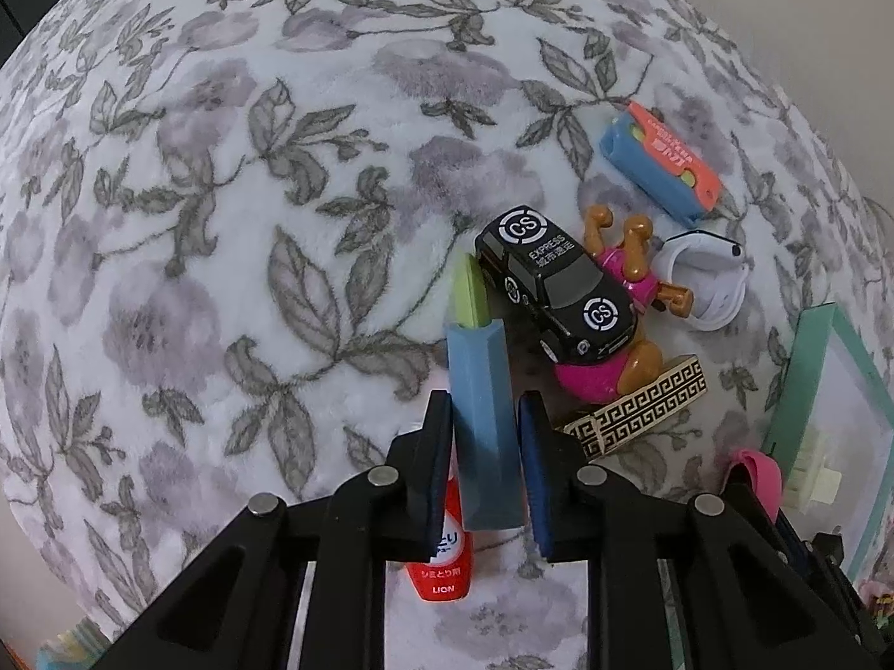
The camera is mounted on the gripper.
Prompt: I'm wondering whether the blue utility knife at pixel x=482, y=412 is less wide than 0.8 centimetres. True or false?
Response: false

